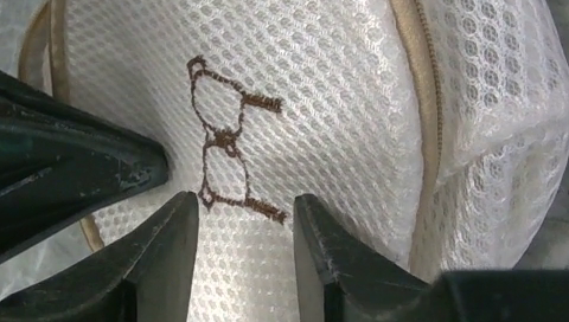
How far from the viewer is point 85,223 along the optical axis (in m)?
0.211

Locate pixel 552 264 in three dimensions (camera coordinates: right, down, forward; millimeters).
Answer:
(69, 26, 135)

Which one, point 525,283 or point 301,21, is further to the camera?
point 301,21

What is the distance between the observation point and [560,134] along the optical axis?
117 mm

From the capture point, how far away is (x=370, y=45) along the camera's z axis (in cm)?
12.3

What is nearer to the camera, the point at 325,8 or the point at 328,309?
the point at 328,309

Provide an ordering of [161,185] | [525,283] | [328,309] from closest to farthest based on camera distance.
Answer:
[525,283] → [328,309] → [161,185]

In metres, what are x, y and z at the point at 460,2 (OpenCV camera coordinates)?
(0.040, -0.036, 0.118)

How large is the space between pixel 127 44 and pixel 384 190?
102 mm

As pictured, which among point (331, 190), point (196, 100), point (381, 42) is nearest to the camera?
point (381, 42)

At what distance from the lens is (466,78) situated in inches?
4.74

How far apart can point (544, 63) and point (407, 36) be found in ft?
0.100

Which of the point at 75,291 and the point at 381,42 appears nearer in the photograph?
the point at 75,291

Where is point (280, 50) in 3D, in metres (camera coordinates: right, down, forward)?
(-0.001, -0.030, 0.139)

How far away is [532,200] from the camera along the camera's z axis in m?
0.122

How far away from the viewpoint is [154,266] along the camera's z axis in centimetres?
9.2

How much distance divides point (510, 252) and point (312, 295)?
5.9 cm

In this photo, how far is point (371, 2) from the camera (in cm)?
12.0

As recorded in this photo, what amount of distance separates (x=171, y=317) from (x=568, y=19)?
115mm

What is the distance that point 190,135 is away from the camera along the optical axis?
0.172 meters

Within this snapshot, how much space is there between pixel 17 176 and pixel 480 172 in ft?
0.456

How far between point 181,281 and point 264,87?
0.190 feet

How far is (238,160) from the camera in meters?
0.161
